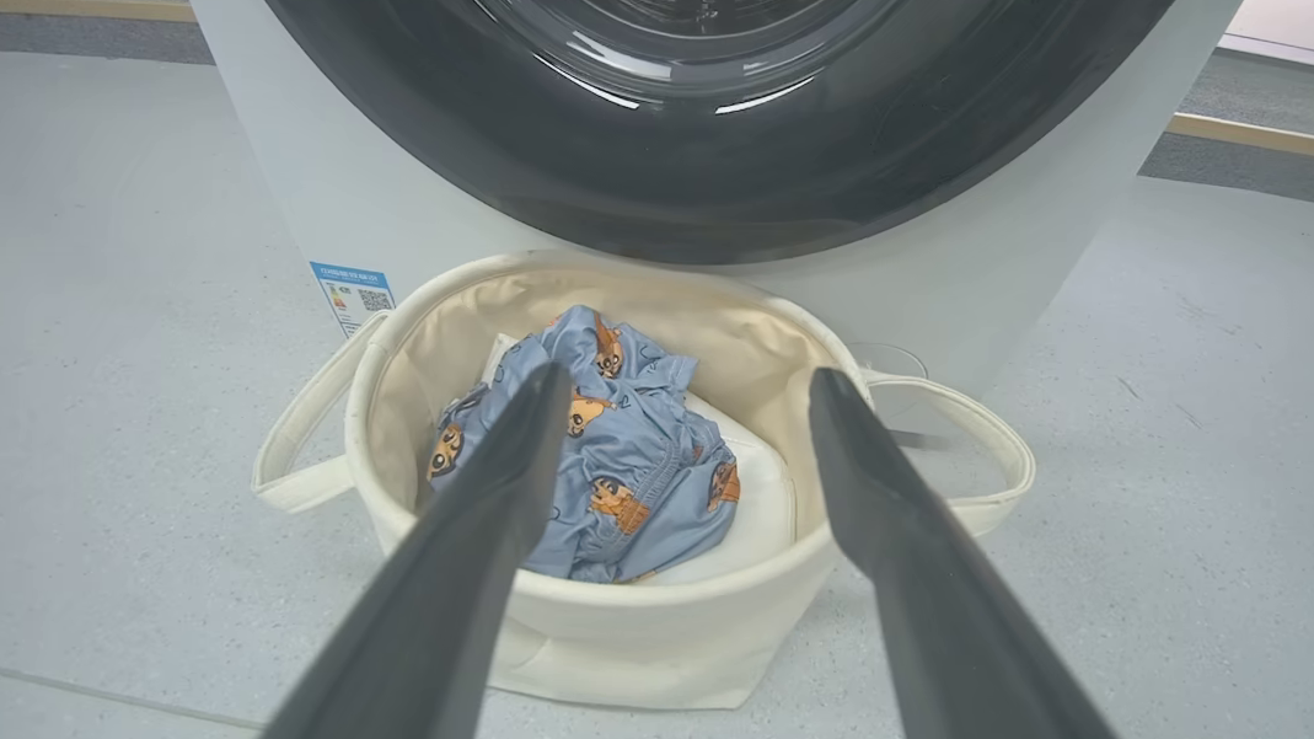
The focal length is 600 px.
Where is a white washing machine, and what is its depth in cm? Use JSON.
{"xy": [821, 92], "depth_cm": 34.4}
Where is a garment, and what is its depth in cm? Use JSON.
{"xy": [645, 474], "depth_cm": 37.3}
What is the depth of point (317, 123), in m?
0.418
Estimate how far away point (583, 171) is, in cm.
37.7
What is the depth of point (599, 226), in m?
0.405
